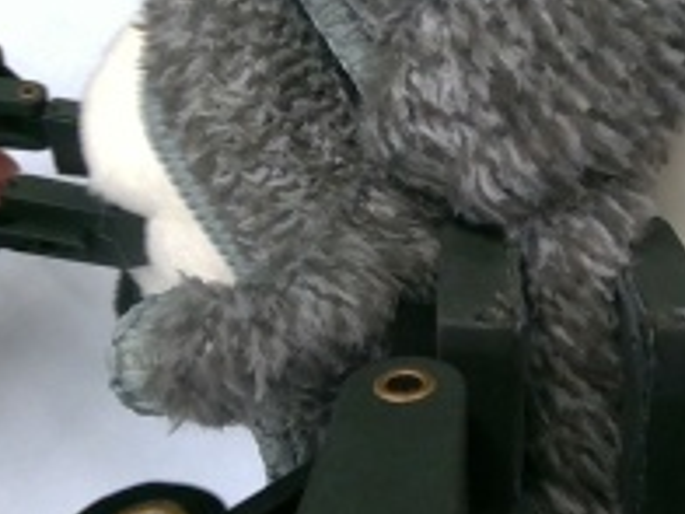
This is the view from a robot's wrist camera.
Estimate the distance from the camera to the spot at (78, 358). 0.326 metres
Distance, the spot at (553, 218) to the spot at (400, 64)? 0.026 metres
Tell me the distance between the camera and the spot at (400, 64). 0.090 metres
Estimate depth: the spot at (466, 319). 0.076 metres
